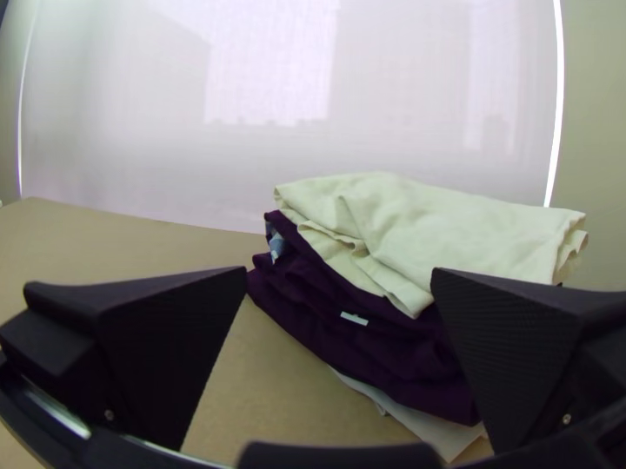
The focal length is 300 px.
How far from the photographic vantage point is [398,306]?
19.7 centimetres

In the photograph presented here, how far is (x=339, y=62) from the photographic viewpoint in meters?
0.57

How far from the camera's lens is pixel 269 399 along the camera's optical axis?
0.22 meters

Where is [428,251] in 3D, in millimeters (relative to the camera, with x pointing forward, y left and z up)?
(202, -81, -13)

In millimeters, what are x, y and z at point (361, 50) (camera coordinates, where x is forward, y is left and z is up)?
(552, -98, 396)

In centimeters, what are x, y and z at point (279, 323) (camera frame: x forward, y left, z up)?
(31.2, 3.7, -9.6)

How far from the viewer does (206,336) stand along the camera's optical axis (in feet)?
0.27

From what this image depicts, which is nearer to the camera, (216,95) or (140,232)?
(140,232)

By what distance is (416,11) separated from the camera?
0.50 metres

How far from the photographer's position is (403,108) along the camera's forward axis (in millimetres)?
585

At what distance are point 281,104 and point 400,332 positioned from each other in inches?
22.05

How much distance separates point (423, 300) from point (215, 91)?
2.120ft

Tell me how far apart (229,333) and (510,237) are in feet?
0.90

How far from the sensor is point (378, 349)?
211mm

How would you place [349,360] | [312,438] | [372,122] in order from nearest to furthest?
[312,438] < [349,360] < [372,122]

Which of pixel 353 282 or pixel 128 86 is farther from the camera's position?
pixel 128 86

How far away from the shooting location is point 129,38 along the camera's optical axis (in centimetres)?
58.1

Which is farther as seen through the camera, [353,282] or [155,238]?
[155,238]

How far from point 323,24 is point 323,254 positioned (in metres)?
0.55

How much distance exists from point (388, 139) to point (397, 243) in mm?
449

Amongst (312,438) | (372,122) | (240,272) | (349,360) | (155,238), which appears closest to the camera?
(240,272)

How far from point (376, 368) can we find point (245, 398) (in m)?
0.11

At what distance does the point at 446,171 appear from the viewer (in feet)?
2.04
